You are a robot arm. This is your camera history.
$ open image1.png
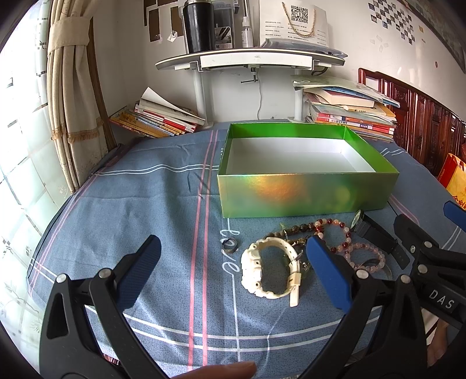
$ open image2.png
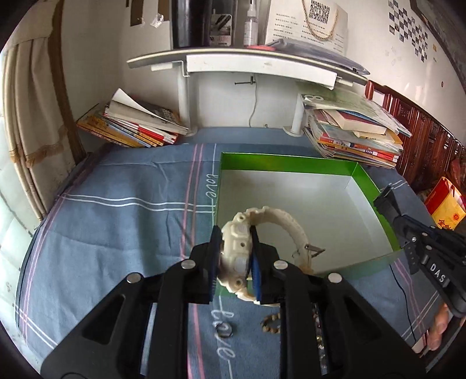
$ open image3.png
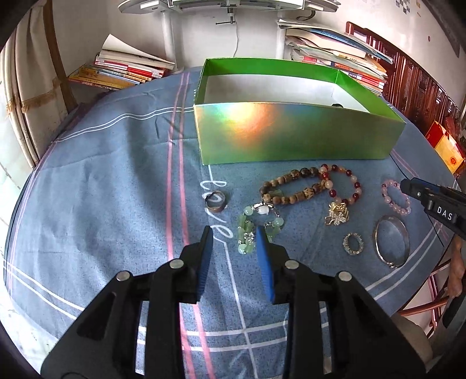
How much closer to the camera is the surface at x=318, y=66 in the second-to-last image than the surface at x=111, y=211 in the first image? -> 5.9 centimeters.
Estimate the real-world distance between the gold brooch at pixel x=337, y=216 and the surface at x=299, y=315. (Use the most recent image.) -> 11.7 centimeters.
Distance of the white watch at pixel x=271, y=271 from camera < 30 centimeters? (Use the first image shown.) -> Yes.
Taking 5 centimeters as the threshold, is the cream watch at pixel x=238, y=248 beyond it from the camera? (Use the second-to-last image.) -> Yes.
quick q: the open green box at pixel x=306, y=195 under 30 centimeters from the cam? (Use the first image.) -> Yes.
